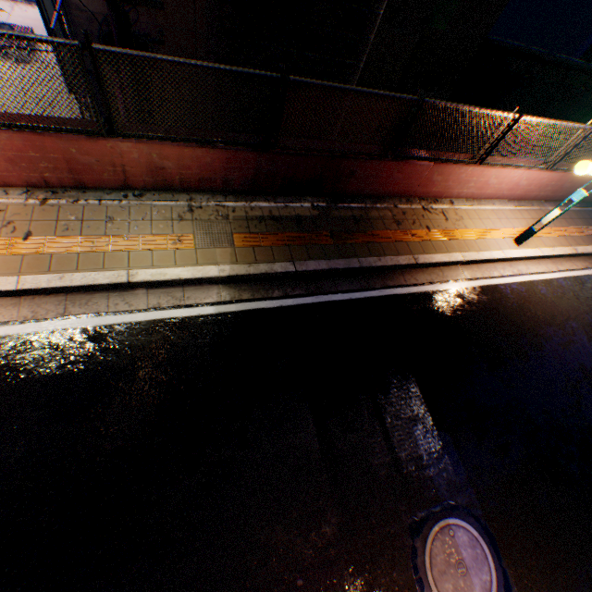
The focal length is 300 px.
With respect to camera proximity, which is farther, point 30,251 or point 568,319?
point 568,319

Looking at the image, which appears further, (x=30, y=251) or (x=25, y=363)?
(x=30, y=251)

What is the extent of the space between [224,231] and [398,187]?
430cm

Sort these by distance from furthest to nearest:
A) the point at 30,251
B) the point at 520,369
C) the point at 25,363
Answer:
the point at 520,369 → the point at 30,251 → the point at 25,363

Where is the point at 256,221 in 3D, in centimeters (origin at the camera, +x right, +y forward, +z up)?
(-78, 586, 147)

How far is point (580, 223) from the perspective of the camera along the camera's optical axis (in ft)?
29.9

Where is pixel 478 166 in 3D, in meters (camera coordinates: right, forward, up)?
(4.42, 7.16, 3.12)

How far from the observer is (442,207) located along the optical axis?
25.3 ft

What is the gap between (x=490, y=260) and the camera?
23.7ft

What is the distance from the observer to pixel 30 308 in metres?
4.23

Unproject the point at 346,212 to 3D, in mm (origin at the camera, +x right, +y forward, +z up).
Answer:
(1137, 6676, 1888)

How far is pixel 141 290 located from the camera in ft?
15.6

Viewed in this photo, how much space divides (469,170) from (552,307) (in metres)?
3.85

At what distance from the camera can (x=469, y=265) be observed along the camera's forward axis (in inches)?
280

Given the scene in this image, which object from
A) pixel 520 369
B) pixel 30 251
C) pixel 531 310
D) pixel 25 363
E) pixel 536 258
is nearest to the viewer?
pixel 25 363

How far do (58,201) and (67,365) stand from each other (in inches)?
113

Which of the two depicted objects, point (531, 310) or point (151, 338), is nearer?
point (151, 338)

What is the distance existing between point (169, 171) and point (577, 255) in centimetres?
1077

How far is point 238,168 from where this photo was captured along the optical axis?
5570 millimetres

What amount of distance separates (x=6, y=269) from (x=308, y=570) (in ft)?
18.6

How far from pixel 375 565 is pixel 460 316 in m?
4.57

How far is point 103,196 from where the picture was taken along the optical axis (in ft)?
17.2

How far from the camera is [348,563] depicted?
12.0ft
